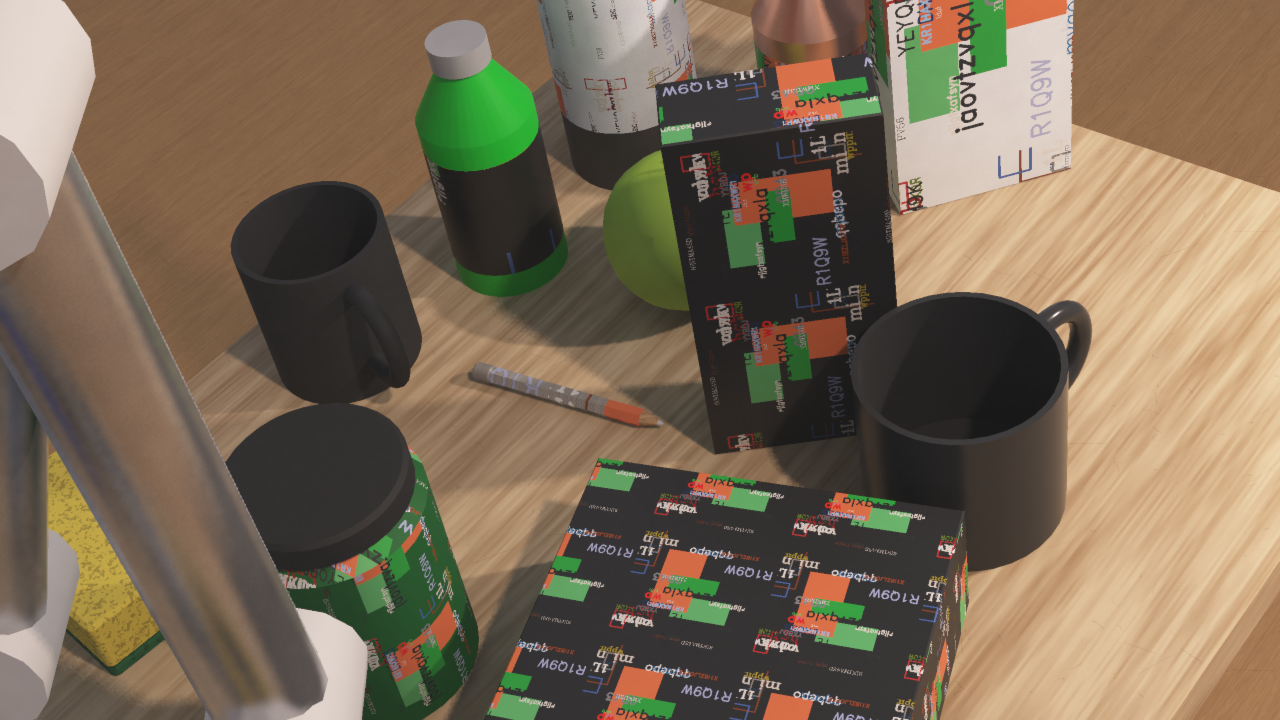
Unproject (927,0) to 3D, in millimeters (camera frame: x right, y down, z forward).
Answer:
(136, -170, 891)

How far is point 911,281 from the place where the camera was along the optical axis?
942 millimetres

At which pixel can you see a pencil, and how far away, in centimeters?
(564, 395), 91.0 centimeters

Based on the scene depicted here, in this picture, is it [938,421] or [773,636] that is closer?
[773,636]

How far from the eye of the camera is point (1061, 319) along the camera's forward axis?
2.664 ft

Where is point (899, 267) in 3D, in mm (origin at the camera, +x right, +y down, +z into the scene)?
(131, -47, 951)

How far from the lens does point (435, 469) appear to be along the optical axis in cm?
89.9

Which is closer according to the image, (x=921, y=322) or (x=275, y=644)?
(x=275, y=644)

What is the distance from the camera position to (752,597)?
73.9 centimetres

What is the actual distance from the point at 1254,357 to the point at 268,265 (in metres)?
0.479

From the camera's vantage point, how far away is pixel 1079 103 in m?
2.403

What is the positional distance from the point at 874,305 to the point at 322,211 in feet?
0.970

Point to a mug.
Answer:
(333, 307)

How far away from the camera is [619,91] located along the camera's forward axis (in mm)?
977

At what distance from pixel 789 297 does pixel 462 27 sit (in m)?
0.222

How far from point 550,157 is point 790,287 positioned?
0.287 meters

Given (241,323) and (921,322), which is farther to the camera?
(241,323)

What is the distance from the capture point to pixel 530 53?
266.1 cm

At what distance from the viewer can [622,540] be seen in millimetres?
770
